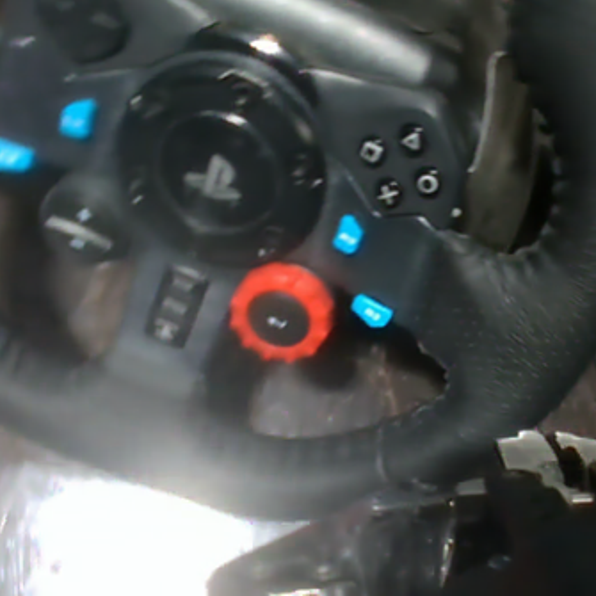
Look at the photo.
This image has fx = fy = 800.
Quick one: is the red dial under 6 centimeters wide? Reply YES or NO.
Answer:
YES
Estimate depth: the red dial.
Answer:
27.5 centimeters
